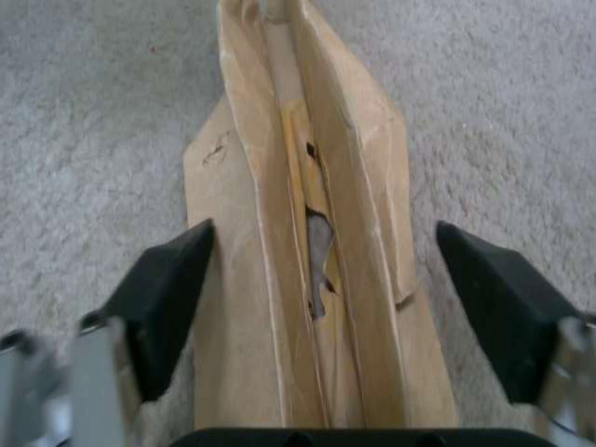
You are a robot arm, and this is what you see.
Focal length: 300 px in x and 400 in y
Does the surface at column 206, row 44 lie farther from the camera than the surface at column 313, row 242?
yes
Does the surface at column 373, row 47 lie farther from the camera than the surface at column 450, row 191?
yes
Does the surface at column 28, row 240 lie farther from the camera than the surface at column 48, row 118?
no
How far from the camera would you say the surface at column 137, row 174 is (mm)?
149
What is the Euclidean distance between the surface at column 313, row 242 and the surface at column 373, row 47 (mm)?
107
